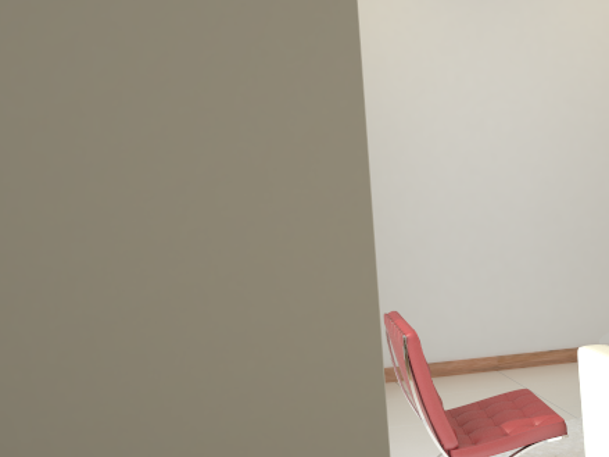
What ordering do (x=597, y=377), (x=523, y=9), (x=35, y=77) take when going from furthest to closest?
(x=523, y=9) → (x=597, y=377) → (x=35, y=77)

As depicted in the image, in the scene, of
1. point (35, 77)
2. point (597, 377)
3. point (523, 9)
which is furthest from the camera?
point (523, 9)

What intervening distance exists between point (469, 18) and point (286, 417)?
630cm

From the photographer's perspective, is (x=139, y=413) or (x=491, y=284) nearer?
(x=139, y=413)

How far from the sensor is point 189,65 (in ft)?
6.99

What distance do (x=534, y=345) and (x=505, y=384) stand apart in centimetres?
59

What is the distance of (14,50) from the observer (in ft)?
6.85

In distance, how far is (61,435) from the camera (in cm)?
214

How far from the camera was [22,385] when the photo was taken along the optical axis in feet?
6.97

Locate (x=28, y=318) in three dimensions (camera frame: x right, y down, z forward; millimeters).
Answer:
(-467, 150, 2120)

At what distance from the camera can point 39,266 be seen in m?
2.12

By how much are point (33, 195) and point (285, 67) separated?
1.59 ft

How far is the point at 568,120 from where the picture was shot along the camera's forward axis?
326 inches

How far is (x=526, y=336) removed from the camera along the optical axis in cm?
833

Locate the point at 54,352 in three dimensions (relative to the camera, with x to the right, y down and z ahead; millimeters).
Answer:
(-423, 207, 2131)

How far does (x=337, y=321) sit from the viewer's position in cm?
219

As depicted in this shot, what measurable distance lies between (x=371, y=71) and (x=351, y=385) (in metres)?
6.02

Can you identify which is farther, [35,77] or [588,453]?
[588,453]

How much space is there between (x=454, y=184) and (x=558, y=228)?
789 millimetres

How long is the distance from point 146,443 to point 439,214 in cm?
616

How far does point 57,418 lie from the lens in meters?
2.14

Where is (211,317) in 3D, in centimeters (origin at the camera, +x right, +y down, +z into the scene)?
(-16, 15, 216)

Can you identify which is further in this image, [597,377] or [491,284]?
[491,284]
